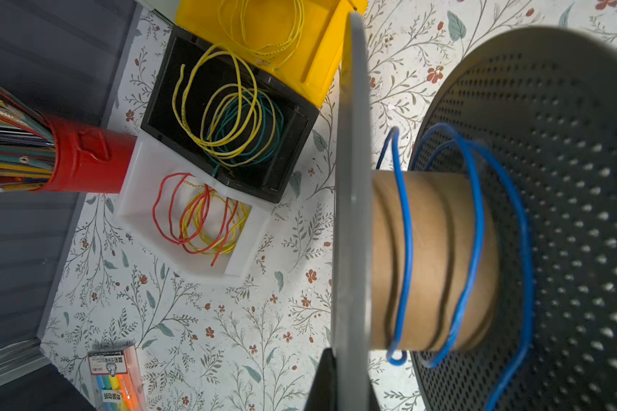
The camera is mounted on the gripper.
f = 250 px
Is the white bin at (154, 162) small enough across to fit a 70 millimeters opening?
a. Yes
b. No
b. No
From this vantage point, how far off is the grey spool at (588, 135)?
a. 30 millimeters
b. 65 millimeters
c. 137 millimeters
b. 65 millimeters
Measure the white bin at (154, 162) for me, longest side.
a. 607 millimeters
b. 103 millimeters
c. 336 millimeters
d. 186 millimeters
d. 186 millimeters
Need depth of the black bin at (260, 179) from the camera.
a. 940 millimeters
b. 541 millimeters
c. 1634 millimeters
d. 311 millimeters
d. 311 millimeters
